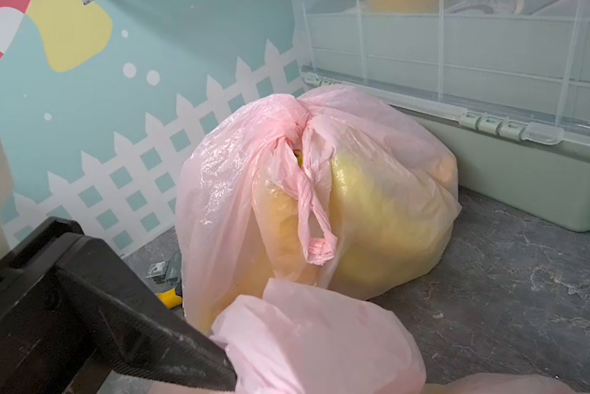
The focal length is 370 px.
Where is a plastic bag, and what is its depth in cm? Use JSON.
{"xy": [318, 187], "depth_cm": 28.0}
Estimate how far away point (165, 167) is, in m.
0.662
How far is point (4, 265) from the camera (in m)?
0.148
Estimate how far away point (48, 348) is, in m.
0.147
